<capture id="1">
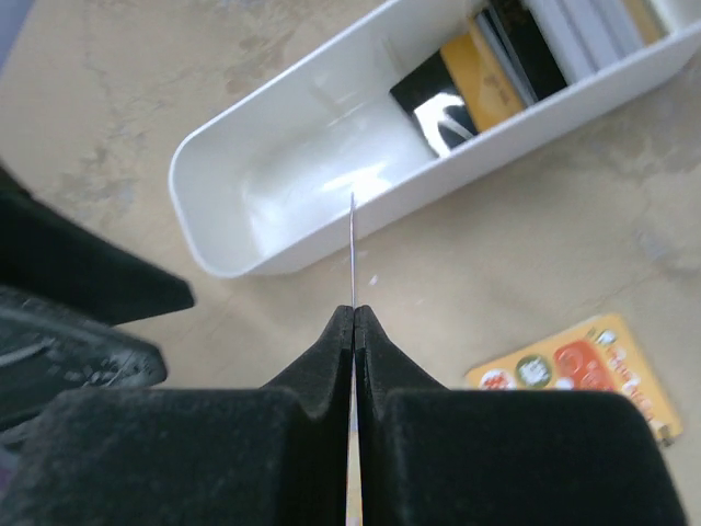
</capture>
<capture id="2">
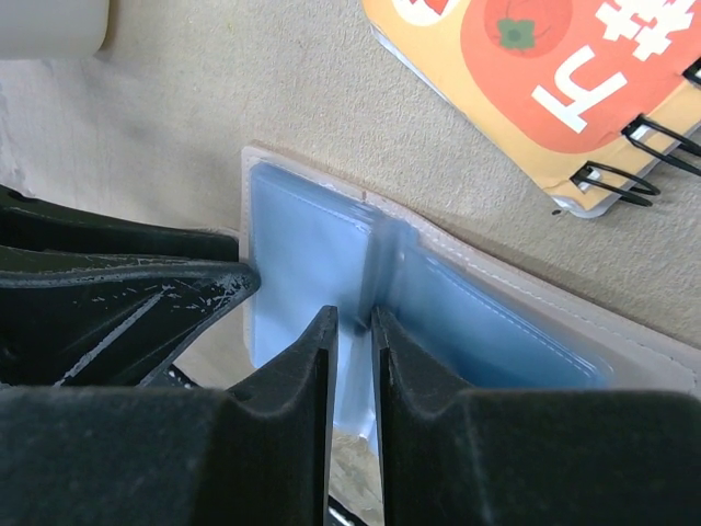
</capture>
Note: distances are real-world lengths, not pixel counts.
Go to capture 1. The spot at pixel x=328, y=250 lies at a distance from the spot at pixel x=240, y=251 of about 0.075 metres.
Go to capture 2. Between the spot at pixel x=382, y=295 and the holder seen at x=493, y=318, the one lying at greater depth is the spot at pixel x=382, y=295.
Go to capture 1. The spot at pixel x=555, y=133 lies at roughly 0.270 metres from the camera.
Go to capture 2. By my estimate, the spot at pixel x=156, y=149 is 0.211 metres from the camera.
